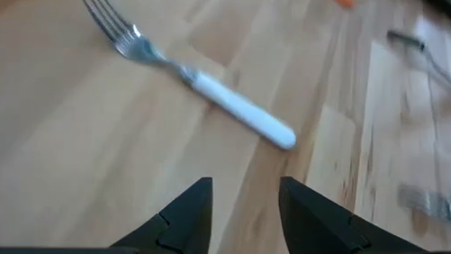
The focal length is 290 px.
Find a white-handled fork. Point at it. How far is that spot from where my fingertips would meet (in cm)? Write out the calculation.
Where the fingertips would meet: at (250, 191), depth ≈ 11.0 cm
White-handled fork: at (221, 97), depth ≈ 20.4 cm
Forward = object depth − fingertip depth = 20.4 − 11.0 = 9.4 cm
Right of the fingertips ≈ -1.1 cm
Down from the fingertips ≈ -4.9 cm
Total distance = √(forward² + right² + down²) = √(9.4² + (-1.1)² + (-4.9)²) = 10.7 cm
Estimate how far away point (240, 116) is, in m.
0.207
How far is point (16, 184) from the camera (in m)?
0.138
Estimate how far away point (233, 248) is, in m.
0.167
